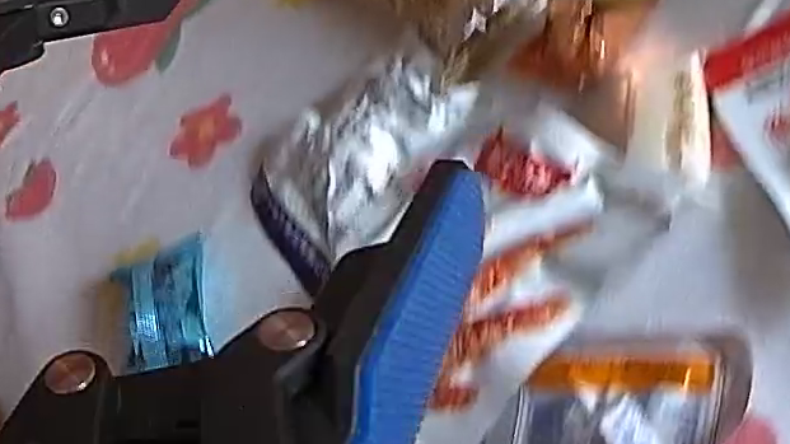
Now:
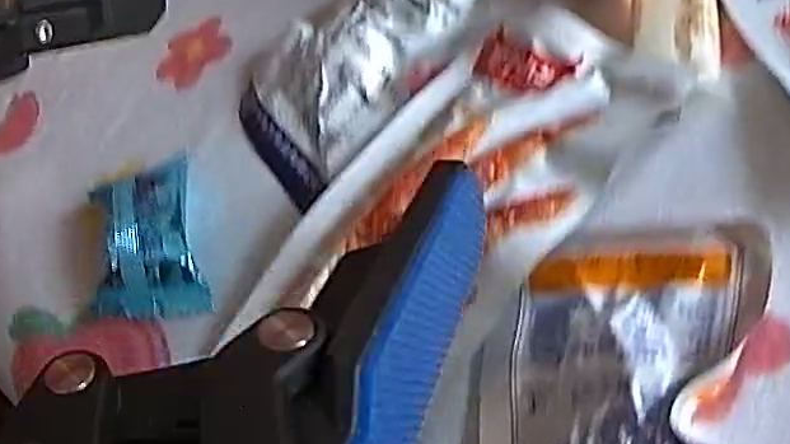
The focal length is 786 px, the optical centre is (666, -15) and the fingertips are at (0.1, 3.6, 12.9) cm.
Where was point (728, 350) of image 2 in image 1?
out of view
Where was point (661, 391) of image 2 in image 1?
out of view
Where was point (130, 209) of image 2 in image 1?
[149, 294]
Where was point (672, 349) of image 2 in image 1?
out of view
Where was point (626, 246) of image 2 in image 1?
[617, 350]
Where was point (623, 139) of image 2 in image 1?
[615, 251]
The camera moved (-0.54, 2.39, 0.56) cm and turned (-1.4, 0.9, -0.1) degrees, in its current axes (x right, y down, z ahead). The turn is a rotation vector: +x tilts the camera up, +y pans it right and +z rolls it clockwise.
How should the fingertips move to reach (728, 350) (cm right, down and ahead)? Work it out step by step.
Match in image 1: out of view, so can't triangulate
Estimated depth: about 14.0 cm
Right of the camera: about 1.2 cm
Down from the camera: about 7.1 cm
From the fingertips = (right, down, depth) - fingertips = (1.2, 7.1, 14.0) - (0.1, 3.6, 12.9) = (1.1, 3.5, 1.1) cm
If I closed now, would that point be between the fingertips? no
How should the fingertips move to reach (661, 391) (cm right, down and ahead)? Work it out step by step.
Match in image 1: out of view, so can't triangulate
Estimated depth: about 13.5 cm
Right of the camera: about -0.1 cm
Down from the camera: about 7.7 cm
From the fingertips = (right, down, depth) - fingertips = (-0.1, 7.7, 13.5) - (0.1, 3.6, 12.9) = (-0.2, 4.1, 0.6) cm
If I closed now, would that point be between the fingertips? no
